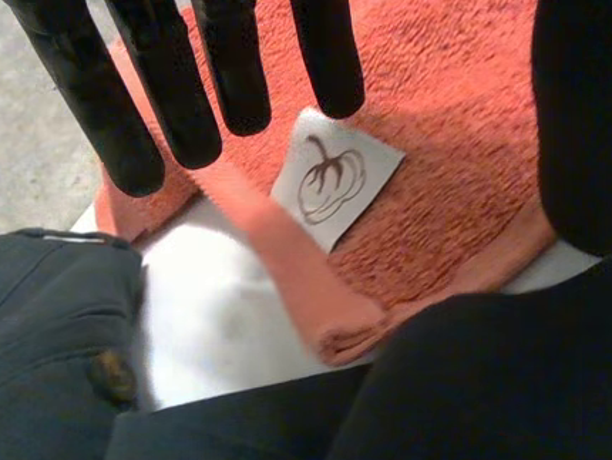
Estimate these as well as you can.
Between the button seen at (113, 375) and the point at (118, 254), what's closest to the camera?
button seen at (113, 375)
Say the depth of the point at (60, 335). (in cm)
15.8
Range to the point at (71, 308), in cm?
17.4
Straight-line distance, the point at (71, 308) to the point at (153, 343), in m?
0.035
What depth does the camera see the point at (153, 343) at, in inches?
7.8
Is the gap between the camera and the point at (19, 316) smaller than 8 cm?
Nope
